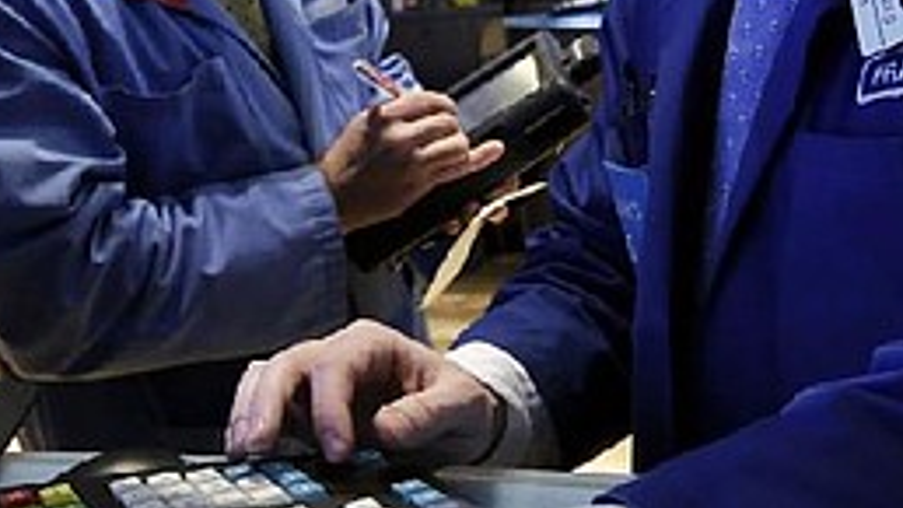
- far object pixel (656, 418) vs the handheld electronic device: handheld electronic device
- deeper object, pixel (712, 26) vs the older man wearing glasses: older man wearing glasses
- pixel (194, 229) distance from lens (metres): 2.12
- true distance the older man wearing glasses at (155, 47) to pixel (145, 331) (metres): 0.28
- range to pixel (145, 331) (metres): 2.10
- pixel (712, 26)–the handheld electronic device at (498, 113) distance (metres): 0.54
